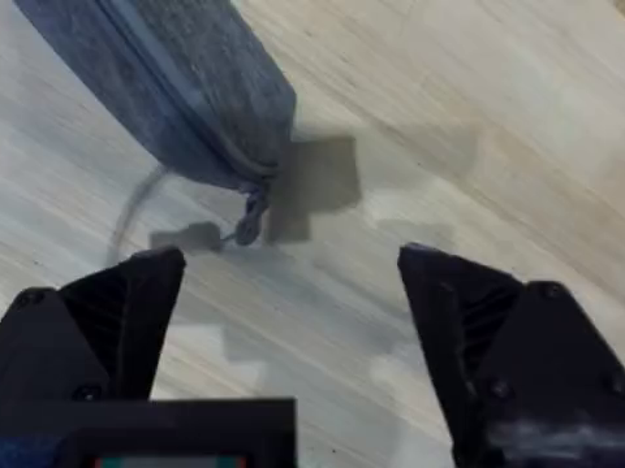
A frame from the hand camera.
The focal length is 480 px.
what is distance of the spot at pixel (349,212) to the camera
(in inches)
11.5in
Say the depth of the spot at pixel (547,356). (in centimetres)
12.0cm
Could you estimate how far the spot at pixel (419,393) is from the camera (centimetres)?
32.4cm
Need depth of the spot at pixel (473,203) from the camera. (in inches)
11.8in
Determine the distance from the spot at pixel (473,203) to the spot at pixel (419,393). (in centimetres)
13.1cm
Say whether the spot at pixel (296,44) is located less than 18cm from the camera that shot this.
No
